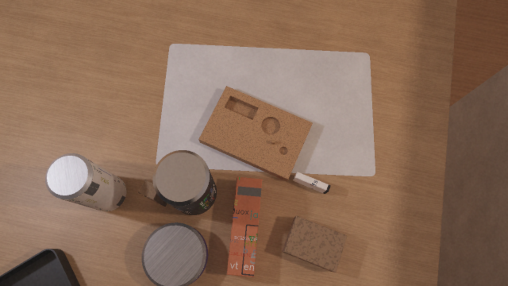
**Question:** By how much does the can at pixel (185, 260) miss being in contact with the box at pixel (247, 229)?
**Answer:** 2.9 centimetres.

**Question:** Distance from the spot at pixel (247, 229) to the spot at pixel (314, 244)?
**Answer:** 9.3 centimetres.

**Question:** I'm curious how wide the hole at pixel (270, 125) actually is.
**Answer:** 2.8 centimetres.

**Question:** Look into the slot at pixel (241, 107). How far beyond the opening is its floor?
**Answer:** 1.4 centimetres.

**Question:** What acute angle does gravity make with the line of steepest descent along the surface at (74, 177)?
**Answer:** 90 degrees.

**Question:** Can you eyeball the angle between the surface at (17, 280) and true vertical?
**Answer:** 90 degrees.

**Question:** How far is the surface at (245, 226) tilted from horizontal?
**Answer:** 0 degrees.

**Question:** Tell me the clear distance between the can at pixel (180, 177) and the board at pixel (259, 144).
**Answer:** 3.9 centimetres.

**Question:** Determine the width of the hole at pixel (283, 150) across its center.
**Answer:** 1.2 centimetres.

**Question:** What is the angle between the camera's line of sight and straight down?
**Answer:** 16 degrees.

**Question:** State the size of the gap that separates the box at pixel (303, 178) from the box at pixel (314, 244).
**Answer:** 4.9 centimetres.

